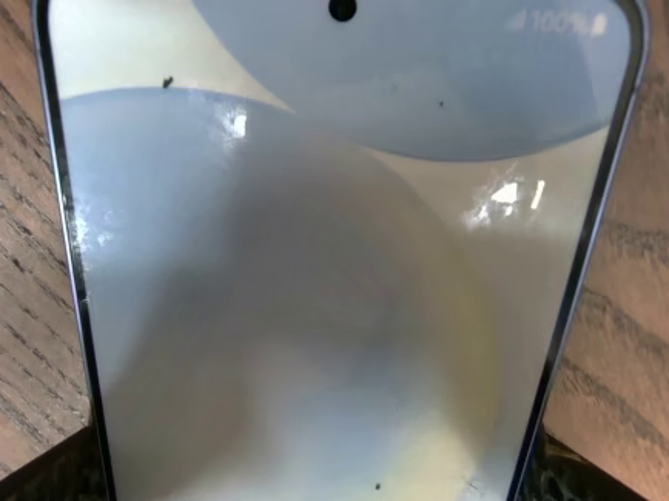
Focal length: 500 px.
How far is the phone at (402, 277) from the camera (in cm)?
7.5
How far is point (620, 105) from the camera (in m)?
0.07
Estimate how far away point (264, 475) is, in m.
0.09
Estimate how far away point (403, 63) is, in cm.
6.5
